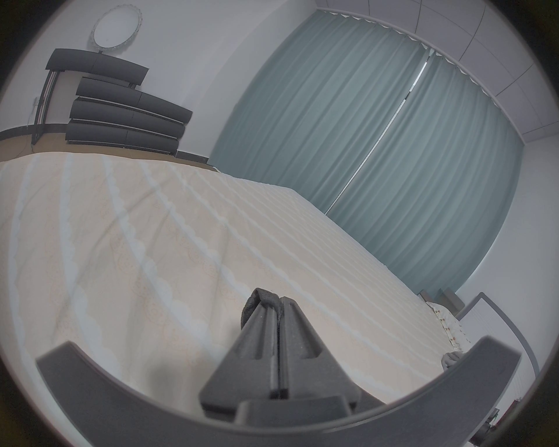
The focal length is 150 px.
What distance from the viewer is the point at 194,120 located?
1.349 metres

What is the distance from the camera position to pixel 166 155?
4.367 feet

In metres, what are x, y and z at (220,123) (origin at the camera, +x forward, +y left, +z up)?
(1.611, 0.738, 1.257)

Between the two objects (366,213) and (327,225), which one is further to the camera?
(366,213)

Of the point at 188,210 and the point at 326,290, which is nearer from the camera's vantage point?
the point at 188,210

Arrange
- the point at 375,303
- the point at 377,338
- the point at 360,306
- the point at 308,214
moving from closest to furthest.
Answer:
1. the point at 377,338
2. the point at 360,306
3. the point at 375,303
4. the point at 308,214

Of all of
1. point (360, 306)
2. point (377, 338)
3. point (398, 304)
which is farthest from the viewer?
point (398, 304)

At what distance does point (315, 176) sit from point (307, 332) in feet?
4.617

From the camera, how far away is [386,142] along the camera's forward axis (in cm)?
104.1

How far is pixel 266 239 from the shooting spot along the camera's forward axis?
0.300 metres

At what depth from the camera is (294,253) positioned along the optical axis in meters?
0.319

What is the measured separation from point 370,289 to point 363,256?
0.378 metres

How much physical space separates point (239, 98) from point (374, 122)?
1577 mm

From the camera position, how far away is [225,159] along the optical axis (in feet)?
5.667

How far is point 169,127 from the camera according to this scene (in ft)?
3.898

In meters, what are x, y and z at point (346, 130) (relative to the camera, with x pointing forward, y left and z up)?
(1.160, -0.611, 0.840)

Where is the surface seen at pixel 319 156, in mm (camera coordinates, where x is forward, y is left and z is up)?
(1296, -377, 622)

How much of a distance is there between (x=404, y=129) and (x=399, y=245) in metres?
1.045

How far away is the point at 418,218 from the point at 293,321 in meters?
1.550

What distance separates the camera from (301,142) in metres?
1.339

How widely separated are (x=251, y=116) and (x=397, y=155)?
156.0 cm

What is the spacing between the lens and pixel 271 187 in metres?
0.772

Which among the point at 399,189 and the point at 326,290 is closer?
the point at 326,290
